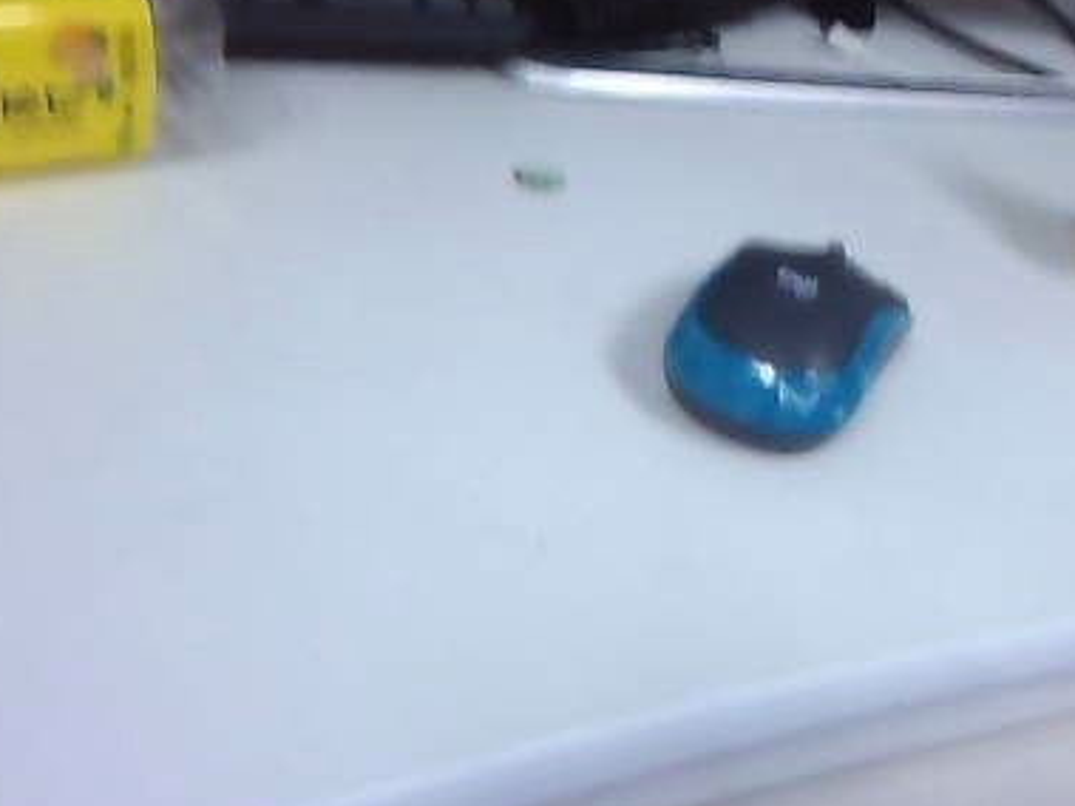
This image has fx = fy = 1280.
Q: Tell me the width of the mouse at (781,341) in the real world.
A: Around 2.1 inches
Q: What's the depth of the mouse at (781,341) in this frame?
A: Around 13.0 inches
